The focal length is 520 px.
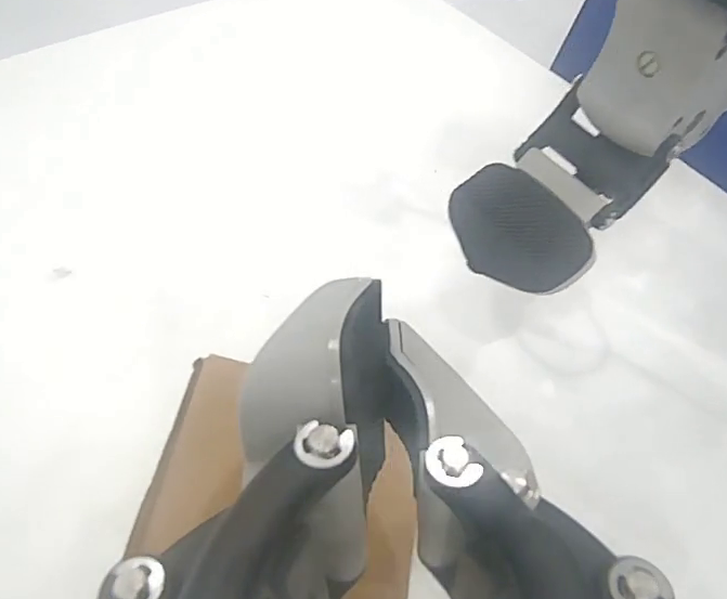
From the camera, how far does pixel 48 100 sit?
1.150 ft

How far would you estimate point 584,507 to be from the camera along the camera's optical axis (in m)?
0.259

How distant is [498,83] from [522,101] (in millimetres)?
28

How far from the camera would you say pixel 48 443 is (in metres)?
0.226

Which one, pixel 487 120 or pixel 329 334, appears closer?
pixel 329 334

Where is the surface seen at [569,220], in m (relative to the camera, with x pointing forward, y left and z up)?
(0.192, -0.077, 0.029)

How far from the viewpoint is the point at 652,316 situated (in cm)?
35.2

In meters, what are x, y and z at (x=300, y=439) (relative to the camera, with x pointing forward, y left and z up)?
(0.088, 0.011, -0.024)

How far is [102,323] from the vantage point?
0.265 m

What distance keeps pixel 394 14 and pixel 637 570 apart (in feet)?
1.792

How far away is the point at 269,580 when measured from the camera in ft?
0.237

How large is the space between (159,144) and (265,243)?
104 mm

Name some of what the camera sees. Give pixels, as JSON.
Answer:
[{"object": "carton", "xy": [194, 453]}]

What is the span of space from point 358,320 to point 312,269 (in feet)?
0.670

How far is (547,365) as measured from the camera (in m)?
0.308

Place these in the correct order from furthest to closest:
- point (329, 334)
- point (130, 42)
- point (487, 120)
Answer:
point (487, 120) → point (130, 42) → point (329, 334)

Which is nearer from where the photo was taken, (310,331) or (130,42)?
(310,331)

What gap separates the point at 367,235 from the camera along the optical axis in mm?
337
